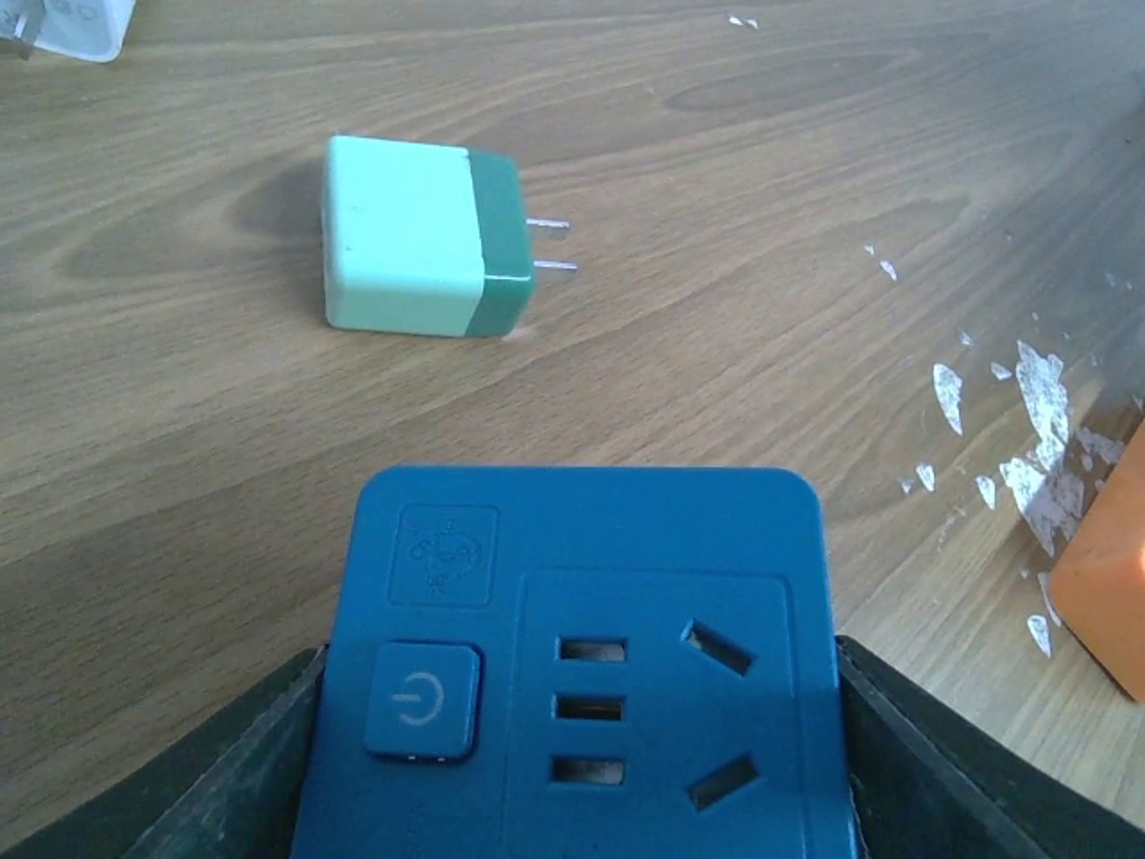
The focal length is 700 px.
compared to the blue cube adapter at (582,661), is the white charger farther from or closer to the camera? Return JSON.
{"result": "farther"}
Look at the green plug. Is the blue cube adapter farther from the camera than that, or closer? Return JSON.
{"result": "closer"}
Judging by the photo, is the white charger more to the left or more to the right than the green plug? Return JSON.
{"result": "left"}
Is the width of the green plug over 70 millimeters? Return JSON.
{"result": false}
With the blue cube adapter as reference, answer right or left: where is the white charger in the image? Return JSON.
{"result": "left"}
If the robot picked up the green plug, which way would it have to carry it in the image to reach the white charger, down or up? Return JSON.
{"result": "up"}
